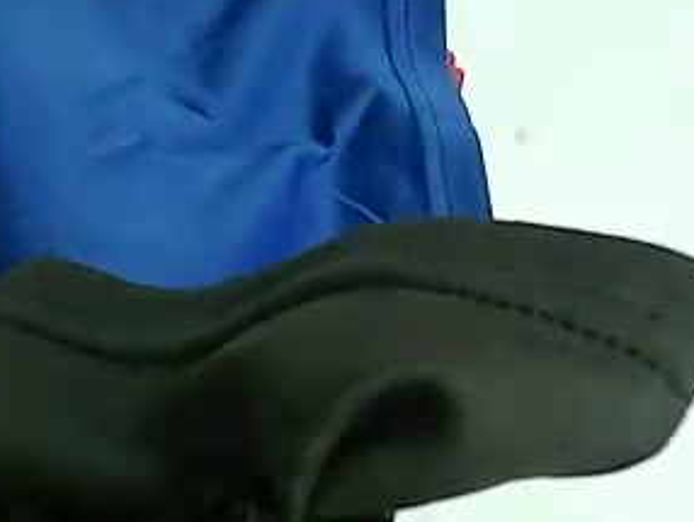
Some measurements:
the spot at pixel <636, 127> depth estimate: 46 centimetres
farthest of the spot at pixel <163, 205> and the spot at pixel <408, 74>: the spot at pixel <408, 74>
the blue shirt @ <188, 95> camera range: 32 centimetres
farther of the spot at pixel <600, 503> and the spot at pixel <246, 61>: the spot at pixel <600, 503>
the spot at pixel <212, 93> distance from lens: 33 centimetres
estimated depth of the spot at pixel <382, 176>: 33 centimetres
